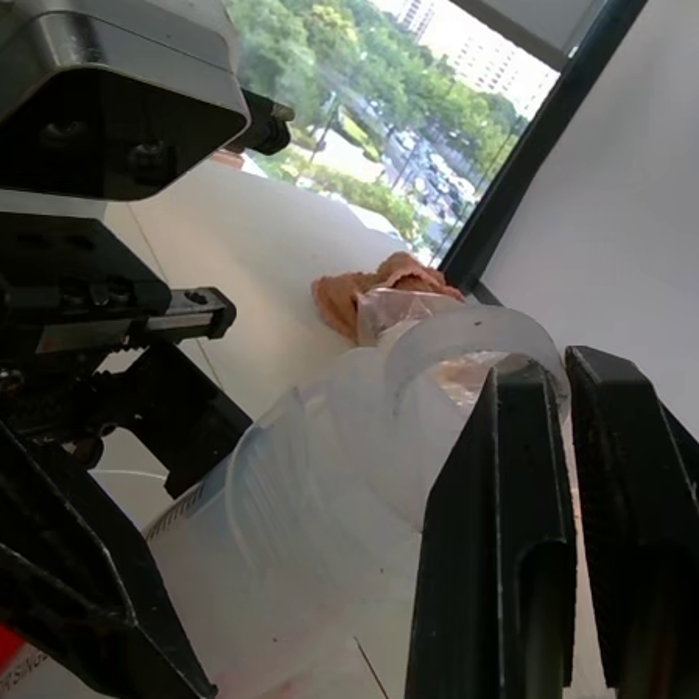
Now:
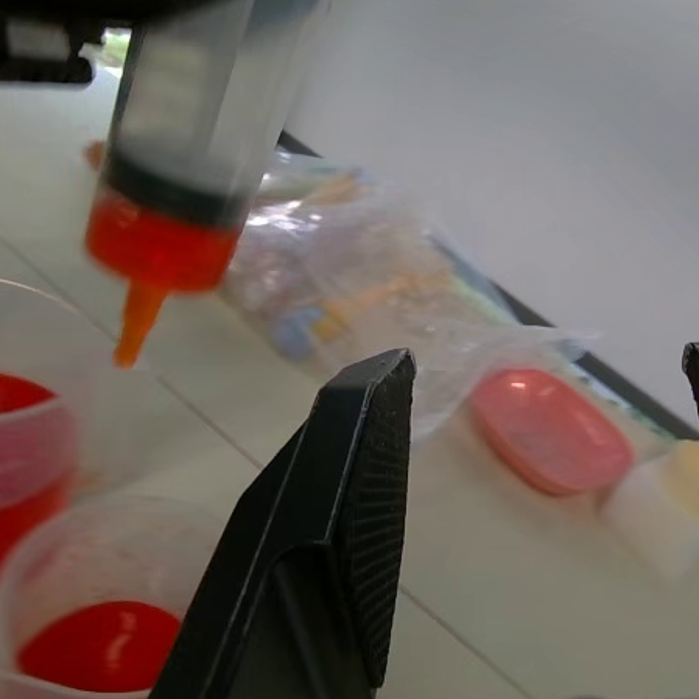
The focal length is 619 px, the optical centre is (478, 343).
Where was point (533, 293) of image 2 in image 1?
out of view
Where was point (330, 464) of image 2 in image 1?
on the gripper
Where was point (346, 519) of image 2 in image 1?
on the gripper
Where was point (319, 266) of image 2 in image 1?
hidden
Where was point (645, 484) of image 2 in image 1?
out of view
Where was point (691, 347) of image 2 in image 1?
on the gripper
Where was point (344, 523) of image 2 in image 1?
on the gripper
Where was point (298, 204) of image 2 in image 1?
hidden
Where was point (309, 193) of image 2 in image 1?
hidden
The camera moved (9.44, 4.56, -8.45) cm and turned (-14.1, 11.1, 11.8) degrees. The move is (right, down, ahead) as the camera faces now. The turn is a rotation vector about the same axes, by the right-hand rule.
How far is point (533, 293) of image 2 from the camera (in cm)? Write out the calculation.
In image 1: out of view, so can't triangulate
Estimated depth ~ 75.9 cm
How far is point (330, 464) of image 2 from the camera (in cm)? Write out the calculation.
In image 1: it moves with the camera, so can't triangulate
Estimated depth ~ 6.6 cm
